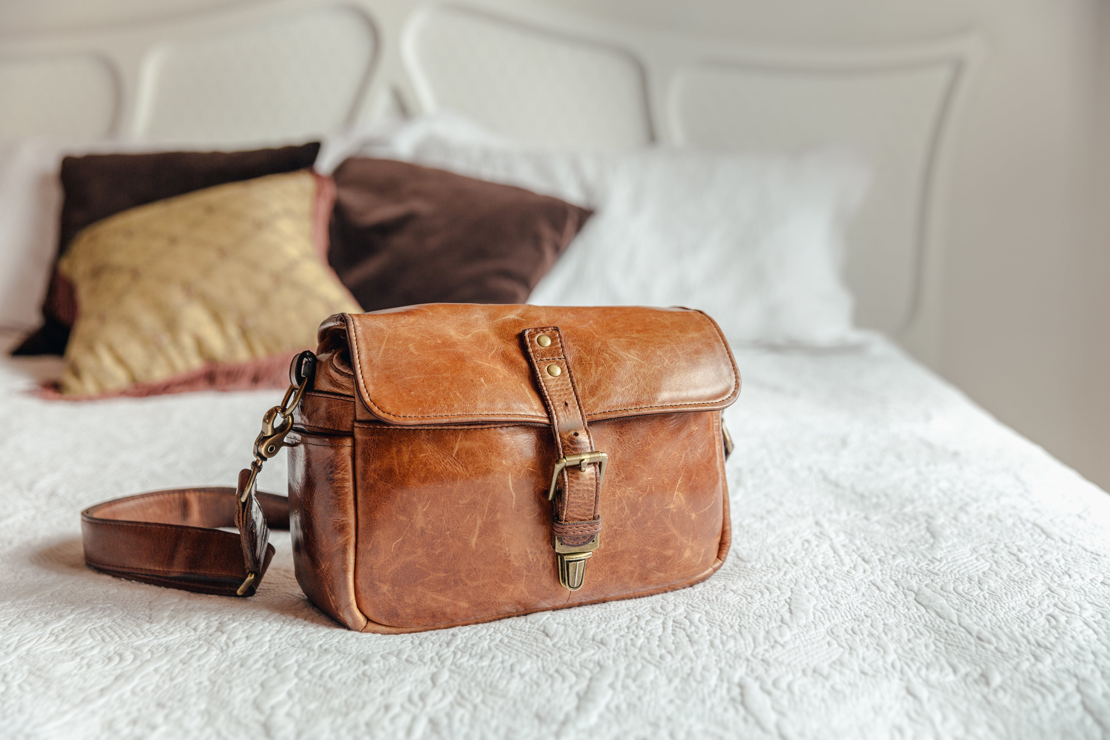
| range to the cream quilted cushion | 37.9 in |
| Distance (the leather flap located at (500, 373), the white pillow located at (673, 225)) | 28.1 in |
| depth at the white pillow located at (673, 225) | 47.5 in |
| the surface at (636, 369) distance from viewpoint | 22.5 in |
